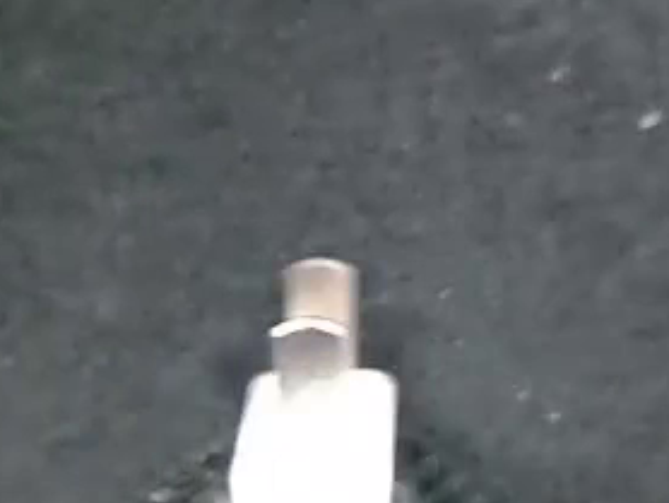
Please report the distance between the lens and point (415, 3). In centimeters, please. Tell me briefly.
Estimated at 10.7 cm.

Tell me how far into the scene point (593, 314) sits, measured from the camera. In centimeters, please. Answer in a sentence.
It's about 11.8 cm away.

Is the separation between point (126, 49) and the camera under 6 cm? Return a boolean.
False

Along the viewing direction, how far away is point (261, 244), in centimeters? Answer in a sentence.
It's 11.4 cm away.

